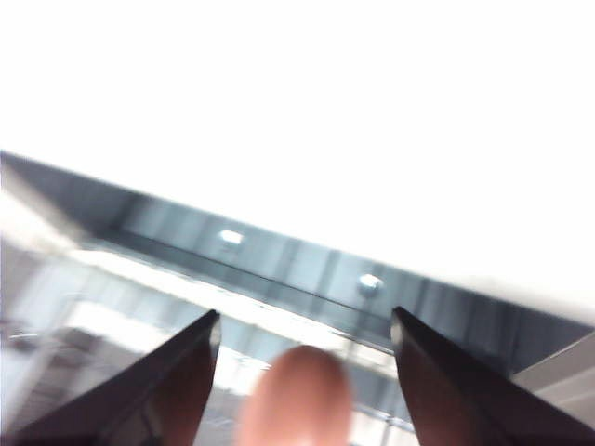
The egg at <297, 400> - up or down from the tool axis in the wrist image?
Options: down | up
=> down
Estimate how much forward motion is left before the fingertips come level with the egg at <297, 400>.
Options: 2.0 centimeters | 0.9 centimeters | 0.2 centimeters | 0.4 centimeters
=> 2.0 centimeters
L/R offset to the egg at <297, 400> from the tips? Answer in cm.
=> 0.4 centimeters to the left
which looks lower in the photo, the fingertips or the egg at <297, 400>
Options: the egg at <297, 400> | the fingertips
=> the egg at <297, 400>
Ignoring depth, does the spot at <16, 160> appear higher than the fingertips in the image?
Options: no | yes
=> yes
